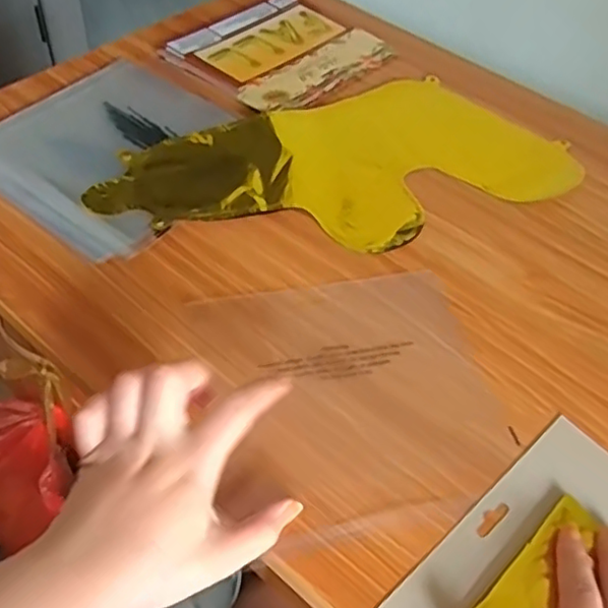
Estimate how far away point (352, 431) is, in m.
0.435
